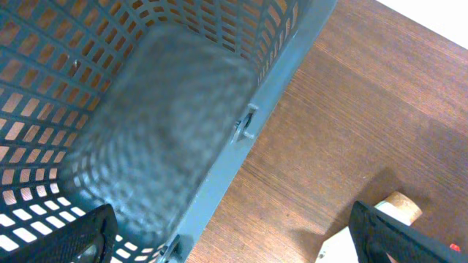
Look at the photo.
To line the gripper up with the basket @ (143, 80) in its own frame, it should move 16.5 centimetres left and 3.2 centimetres down.
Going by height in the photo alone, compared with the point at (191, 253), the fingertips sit higher.
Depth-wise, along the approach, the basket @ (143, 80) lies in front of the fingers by 35.1 centimetres.
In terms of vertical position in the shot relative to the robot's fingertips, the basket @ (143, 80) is further up.
